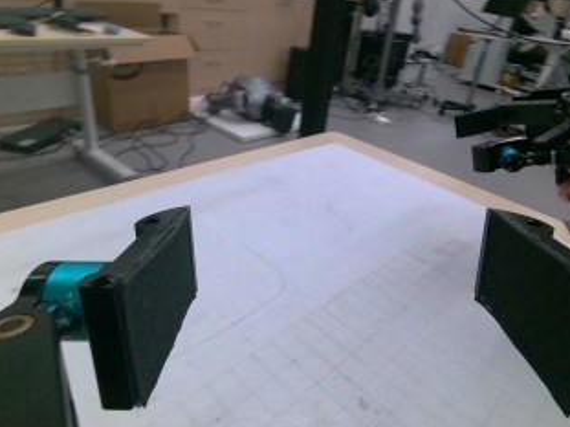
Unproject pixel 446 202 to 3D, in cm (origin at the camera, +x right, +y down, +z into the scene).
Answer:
(22.4, -1.5, 54.4)

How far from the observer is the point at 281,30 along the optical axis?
3259 mm

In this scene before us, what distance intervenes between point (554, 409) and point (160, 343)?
0.31m

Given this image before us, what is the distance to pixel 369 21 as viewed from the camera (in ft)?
12.01

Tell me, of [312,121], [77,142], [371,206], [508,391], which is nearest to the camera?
[508,391]

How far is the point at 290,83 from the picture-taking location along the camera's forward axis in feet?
10.50

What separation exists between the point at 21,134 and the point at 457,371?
2380 millimetres

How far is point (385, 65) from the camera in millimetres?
3525

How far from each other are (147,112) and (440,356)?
7.973 ft

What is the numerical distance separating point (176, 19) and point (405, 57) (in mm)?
2120

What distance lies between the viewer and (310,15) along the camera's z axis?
3405 mm

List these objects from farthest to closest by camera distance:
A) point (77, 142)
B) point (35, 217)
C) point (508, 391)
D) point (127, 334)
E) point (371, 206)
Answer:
point (77, 142)
point (371, 206)
point (35, 217)
point (508, 391)
point (127, 334)

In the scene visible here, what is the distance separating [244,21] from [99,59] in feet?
4.26

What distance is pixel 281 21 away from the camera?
10.563 ft

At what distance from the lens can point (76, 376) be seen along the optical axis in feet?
0.87

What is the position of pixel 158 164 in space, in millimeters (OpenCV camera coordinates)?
(-647, -254, 2062)

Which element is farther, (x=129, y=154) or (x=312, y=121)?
(x=129, y=154)

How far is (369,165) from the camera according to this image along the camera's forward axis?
2.060 feet

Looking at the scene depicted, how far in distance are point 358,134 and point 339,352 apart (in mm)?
2660

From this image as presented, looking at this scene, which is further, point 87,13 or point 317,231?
point 87,13

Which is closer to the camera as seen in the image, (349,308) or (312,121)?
(349,308)

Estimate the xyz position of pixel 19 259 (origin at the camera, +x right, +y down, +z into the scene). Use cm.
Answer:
(-23.7, 4.1, 36.0)

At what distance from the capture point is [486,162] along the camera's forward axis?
302 millimetres
